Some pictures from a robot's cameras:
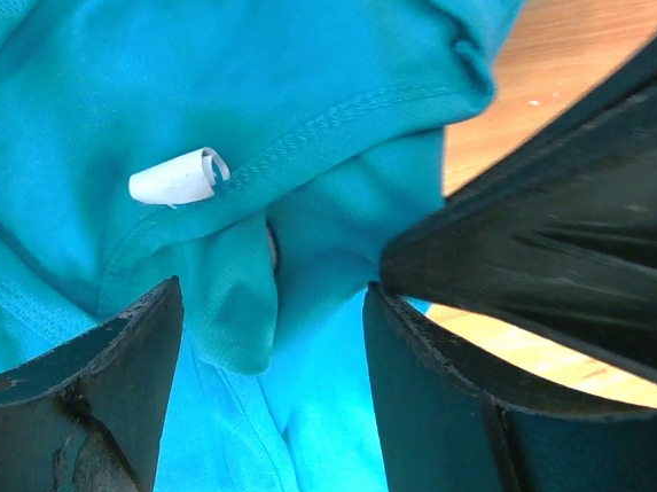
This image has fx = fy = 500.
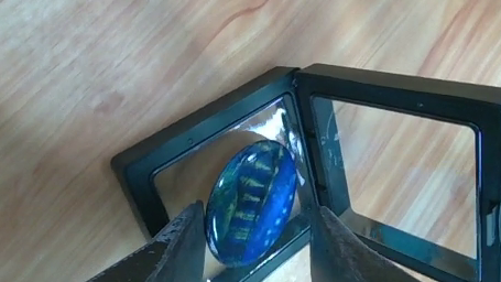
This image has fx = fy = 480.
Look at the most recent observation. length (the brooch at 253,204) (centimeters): 4
